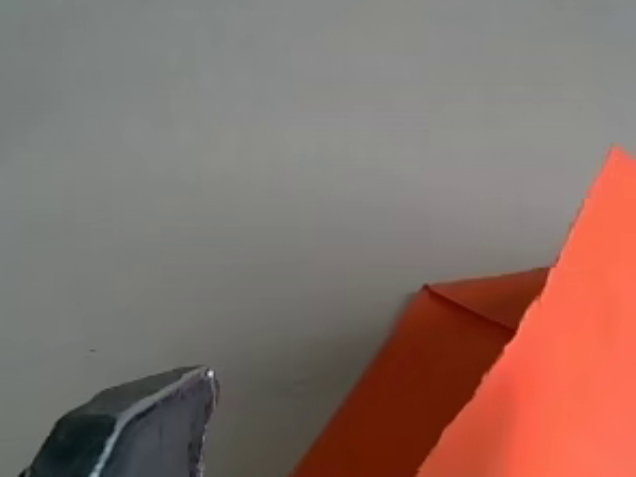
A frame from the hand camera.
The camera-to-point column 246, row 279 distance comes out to 16.5 cm.
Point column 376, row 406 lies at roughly 14.8 cm from the camera.
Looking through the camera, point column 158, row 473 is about 8.4 cm away.
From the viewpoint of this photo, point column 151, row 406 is 8.3 cm away.
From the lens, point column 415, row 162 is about 19.2 cm away.
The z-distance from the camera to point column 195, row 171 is 18.3 cm.
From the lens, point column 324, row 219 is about 17.7 cm away.
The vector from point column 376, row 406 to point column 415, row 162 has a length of 6.5 cm.
